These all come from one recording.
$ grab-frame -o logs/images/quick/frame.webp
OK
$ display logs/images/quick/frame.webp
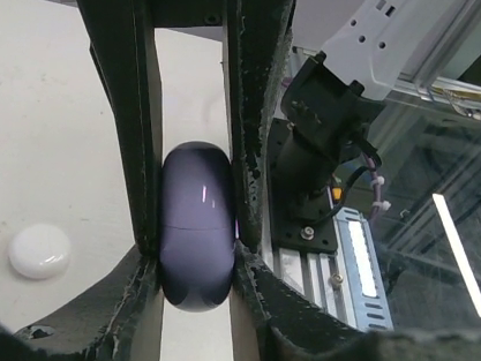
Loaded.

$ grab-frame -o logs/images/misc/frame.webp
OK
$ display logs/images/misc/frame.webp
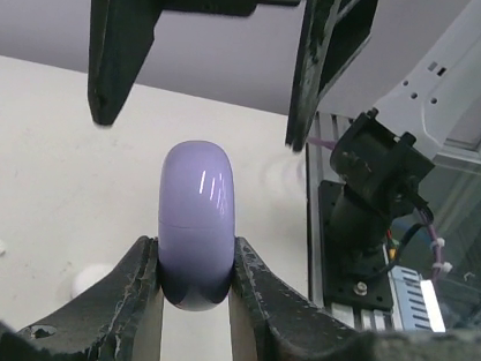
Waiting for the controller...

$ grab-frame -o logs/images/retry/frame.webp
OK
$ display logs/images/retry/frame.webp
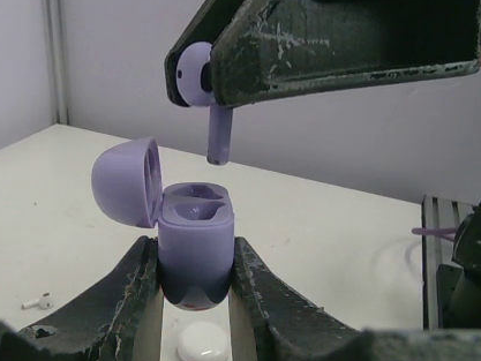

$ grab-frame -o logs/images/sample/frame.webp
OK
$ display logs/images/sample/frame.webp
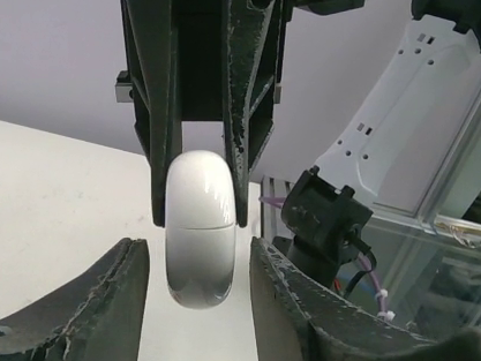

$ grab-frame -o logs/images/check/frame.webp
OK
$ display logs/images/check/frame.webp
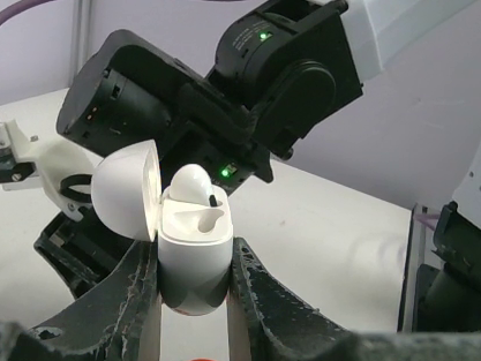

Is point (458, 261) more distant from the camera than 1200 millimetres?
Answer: No.
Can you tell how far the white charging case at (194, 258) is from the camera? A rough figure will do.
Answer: 114 millimetres.
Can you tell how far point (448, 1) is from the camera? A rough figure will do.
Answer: 275 millimetres.
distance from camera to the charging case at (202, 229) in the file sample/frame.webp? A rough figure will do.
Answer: 122 millimetres.
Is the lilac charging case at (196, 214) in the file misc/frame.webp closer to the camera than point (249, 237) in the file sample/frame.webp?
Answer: Yes.
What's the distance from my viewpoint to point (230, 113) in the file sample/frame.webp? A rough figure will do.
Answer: 155 millimetres.
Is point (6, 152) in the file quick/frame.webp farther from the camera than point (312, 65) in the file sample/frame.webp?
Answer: No.
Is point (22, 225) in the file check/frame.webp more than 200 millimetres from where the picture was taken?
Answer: Yes.
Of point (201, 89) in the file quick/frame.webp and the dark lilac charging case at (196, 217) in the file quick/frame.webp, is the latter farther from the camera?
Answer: No.
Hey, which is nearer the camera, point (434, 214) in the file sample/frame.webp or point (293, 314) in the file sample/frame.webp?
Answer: Point (293, 314) in the file sample/frame.webp.
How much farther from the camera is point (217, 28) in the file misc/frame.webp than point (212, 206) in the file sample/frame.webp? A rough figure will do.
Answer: 595 millimetres.
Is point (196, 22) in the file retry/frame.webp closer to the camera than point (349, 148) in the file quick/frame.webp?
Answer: Yes.
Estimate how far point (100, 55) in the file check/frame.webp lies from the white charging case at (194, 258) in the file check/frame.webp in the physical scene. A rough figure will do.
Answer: 177 millimetres.
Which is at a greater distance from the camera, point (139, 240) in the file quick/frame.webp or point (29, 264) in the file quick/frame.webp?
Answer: Point (29, 264) in the file quick/frame.webp.
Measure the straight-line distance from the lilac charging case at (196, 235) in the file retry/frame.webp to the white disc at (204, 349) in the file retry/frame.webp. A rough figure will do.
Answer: 326 millimetres.
